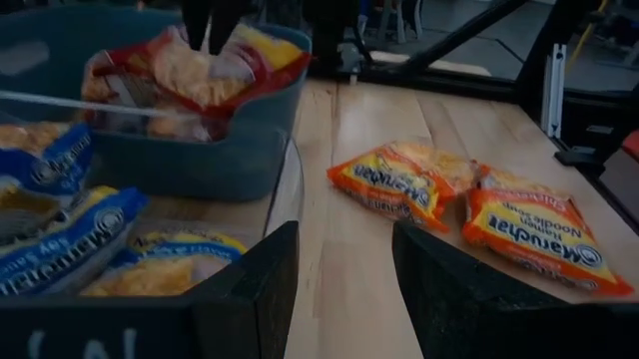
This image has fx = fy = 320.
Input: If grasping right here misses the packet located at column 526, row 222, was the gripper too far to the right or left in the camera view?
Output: Left
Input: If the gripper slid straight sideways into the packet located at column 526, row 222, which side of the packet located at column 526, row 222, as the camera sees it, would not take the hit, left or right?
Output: Right
